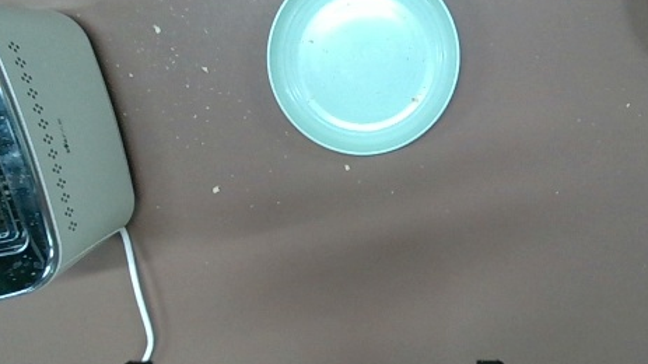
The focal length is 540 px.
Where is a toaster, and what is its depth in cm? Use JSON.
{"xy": [3, 91], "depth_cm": 42.0}
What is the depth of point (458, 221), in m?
0.619
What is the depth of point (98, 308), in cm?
65.3
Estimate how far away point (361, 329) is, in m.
0.652
